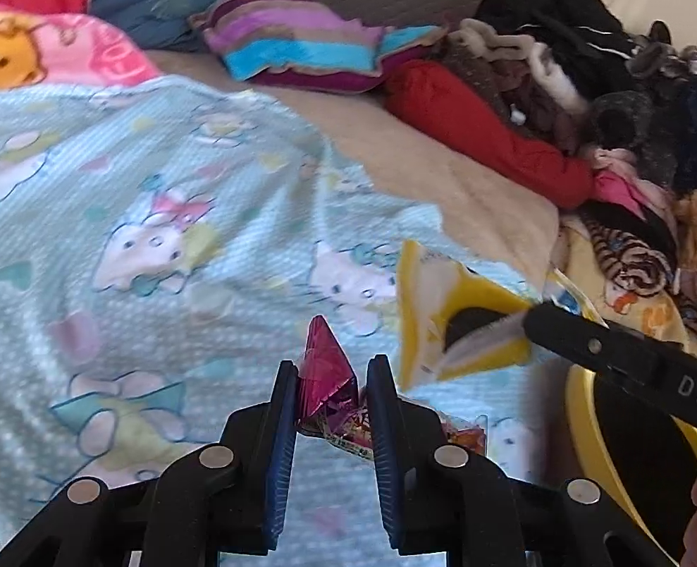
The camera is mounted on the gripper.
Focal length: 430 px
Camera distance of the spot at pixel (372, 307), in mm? about 327 mm
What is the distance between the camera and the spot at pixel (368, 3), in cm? about 135.8 cm
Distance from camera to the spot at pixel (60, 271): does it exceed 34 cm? nope
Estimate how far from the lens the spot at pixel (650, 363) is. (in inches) about 4.4 in
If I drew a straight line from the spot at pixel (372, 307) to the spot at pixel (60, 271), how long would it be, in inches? about 8.7 in
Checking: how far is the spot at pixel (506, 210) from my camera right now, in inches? about 26.5 in
